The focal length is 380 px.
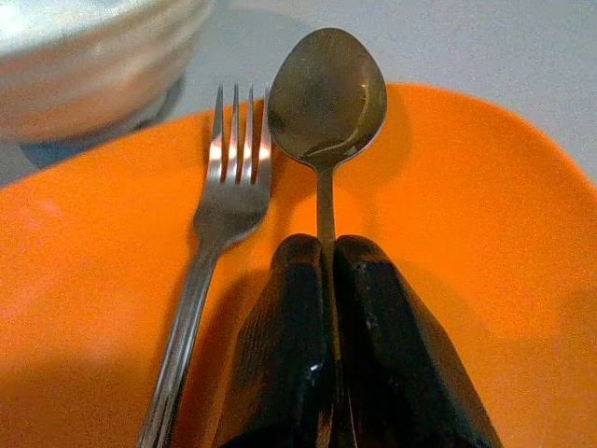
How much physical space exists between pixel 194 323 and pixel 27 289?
0.182 ft

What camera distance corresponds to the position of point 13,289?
11.4 centimetres

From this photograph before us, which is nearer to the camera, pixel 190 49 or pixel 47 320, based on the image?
pixel 47 320

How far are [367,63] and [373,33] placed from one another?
8.1 cm

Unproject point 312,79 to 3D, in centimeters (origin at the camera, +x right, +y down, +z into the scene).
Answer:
(0.4, -4.9, 13.0)

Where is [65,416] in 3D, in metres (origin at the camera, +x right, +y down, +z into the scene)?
(-0.061, 0.051, 0.097)

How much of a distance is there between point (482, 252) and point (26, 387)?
0.135m

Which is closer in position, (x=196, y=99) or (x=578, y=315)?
(x=578, y=315)

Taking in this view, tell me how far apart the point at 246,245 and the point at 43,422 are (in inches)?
2.77

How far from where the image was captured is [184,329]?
10.2cm

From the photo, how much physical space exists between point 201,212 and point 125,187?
0.031 m

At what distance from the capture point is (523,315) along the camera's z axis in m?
0.106

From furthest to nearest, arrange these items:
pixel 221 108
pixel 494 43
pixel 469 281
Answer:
1. pixel 494 43
2. pixel 221 108
3. pixel 469 281

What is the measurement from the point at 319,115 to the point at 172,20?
0.184 ft

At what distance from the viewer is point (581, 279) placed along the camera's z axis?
0.343ft

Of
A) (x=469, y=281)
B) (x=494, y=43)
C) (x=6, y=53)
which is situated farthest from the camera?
(x=494, y=43)

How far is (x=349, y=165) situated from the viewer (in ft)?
0.438

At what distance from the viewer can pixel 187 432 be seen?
0.305 feet

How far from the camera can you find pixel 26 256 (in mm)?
120

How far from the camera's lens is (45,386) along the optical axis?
0.100 metres

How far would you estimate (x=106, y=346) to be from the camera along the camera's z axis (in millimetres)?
107

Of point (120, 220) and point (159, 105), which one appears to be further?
point (159, 105)

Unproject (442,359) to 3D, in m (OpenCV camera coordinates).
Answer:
(0.023, 0.023, 0.061)
